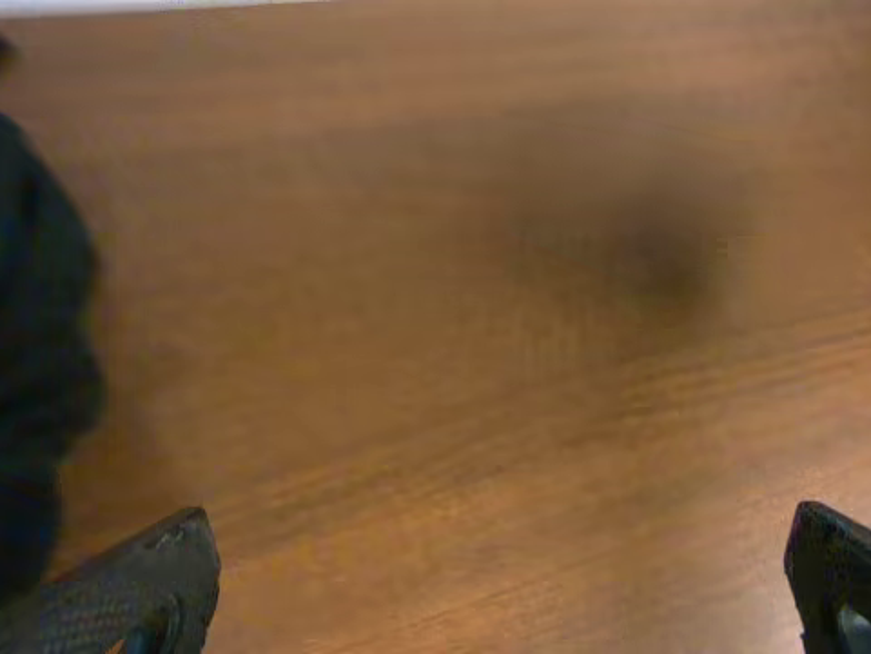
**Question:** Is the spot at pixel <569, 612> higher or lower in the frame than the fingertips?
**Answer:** Lower.

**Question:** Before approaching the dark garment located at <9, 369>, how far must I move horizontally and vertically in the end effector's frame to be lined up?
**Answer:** 23.9 cm left, then 7.0 cm down.

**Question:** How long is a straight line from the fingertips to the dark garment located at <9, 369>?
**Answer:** 30.3 cm.

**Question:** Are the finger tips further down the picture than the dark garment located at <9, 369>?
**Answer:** Yes.

